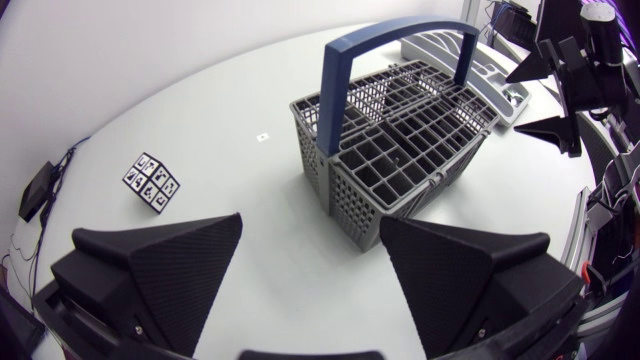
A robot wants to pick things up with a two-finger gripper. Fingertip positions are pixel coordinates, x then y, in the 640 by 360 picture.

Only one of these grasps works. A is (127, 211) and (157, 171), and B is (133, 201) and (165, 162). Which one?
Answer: B

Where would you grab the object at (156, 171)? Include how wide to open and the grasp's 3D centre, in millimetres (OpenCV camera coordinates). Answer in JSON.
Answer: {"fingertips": [[132, 200], [168, 164]], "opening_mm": 88, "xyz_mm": [-251, 30, 290]}

